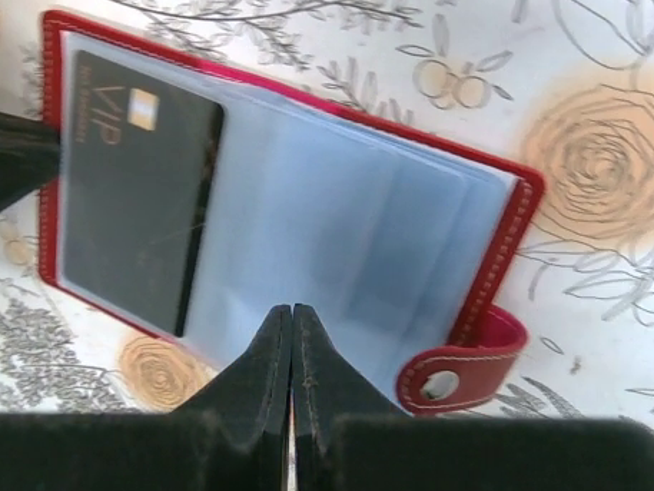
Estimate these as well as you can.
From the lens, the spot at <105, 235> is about 7.5 in away.
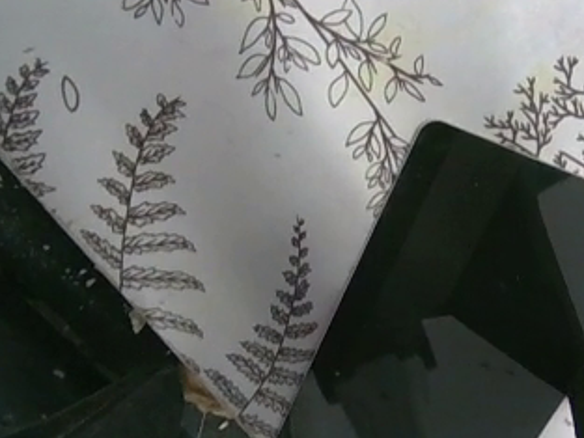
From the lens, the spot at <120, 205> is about 4.9 in away.
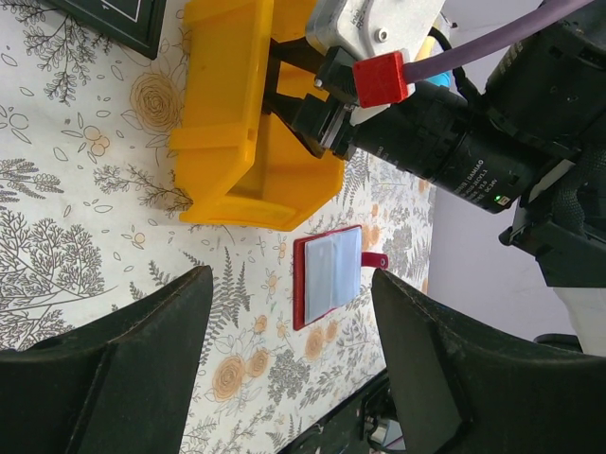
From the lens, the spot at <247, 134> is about 8.4 in away.
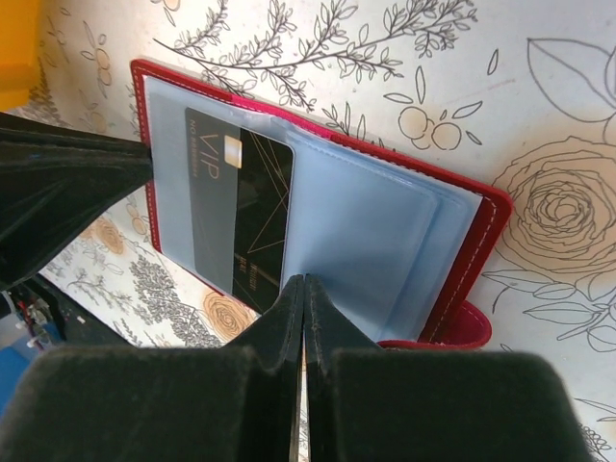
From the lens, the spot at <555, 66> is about 3.5 in away.
